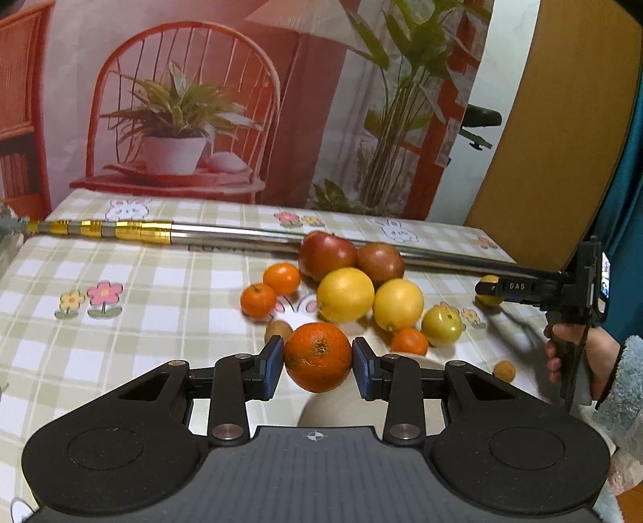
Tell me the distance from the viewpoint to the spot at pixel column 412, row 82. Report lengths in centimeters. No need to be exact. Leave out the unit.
60
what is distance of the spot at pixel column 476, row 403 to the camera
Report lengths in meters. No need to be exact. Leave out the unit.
0.07
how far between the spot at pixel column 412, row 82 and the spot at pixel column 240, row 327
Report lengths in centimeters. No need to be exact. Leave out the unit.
68
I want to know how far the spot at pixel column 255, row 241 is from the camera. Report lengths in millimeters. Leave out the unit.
366
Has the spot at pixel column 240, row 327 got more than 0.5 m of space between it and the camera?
no
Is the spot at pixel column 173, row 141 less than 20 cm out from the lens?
no
